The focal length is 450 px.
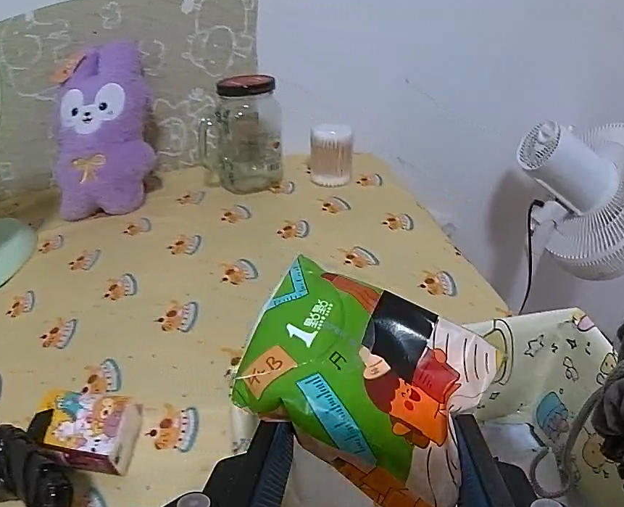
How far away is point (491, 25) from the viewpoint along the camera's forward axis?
62.0 centimetres

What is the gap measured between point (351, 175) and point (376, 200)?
0.280 ft

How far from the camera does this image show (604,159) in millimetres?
600

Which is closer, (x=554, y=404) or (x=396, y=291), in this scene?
(x=554, y=404)

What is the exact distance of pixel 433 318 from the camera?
0.122 meters

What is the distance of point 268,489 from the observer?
86mm

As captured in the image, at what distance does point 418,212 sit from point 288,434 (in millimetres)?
445

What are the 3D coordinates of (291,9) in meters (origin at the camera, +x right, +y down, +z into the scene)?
(-0.037, -0.340, 0.556)

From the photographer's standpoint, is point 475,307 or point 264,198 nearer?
point 475,307

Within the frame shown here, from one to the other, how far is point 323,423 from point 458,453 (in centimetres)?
3.6

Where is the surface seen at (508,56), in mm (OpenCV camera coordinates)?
(320, -346, 656)

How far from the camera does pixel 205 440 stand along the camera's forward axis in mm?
266

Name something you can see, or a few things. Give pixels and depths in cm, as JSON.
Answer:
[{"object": "table", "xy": [232, 250], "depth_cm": 45.2}, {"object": "small tissue packet", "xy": [94, 428], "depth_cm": 24.5}, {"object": "purple plush bunny", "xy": [101, 134], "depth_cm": 48.6}, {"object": "black wad", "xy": [18, 471], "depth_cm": 18.6}, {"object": "green printed tissue pack", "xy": [355, 373], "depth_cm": 10.5}]

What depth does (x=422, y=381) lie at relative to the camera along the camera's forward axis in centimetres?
11.2

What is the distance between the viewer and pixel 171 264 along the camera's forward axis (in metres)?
0.434

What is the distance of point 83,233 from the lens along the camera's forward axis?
0.497m

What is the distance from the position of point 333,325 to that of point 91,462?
0.216 metres

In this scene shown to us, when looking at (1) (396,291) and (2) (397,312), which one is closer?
(2) (397,312)
